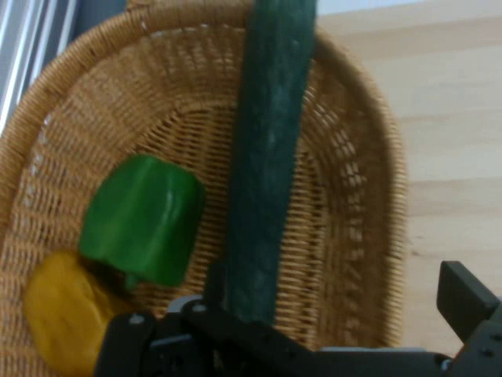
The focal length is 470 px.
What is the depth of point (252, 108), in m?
0.269
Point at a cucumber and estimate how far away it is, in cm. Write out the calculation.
Pixel: (279, 31)
Edge pixels: (232, 154), (294, 162)
Span in the image = √((294 - 232)² + (162 - 154)²) = 63 px
True span ≈ 3.6 cm
Distance from the camera = focal length × true span / span in the image = 470 × 3.6 / 63 = 26.9 cm
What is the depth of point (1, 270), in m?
0.320
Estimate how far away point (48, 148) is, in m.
0.343
